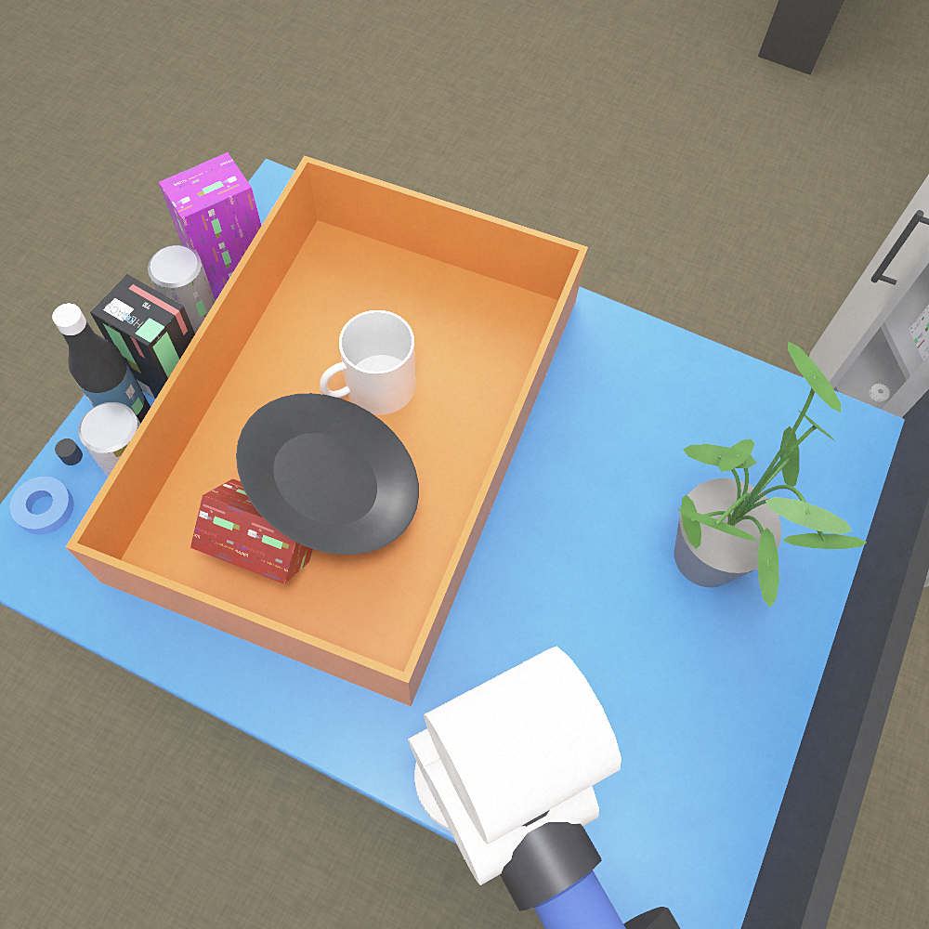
From where this photo was taken, how far away is the bottle at [98, 363], in inches? Format: JSON -> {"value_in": 42.4}
How far is the cap at [68, 451] from me, looking through this camera, in inches? Format: JSON -> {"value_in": 46.4}
distance camera the plate at [327, 474]
Answer in inches. Format: JSON -> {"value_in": 44.5}
Compute the depth of the point at [195, 188] in camera coordinates. Answer in inches. Format: JSON -> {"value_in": 46.3}
Is the point at [184, 620] further back in the scene than the point at [761, 72]? Format: JSON -> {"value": false}
